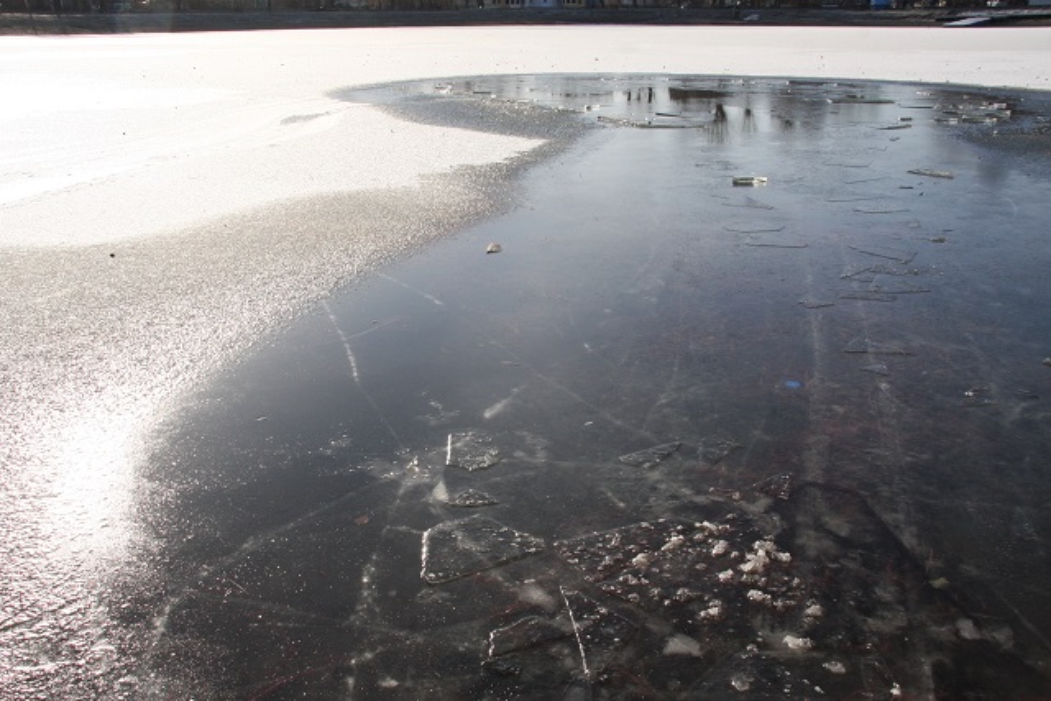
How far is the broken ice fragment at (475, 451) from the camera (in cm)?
329.9
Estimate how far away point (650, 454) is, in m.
3.267
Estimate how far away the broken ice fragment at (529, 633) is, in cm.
235.7
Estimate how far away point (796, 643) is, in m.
2.312
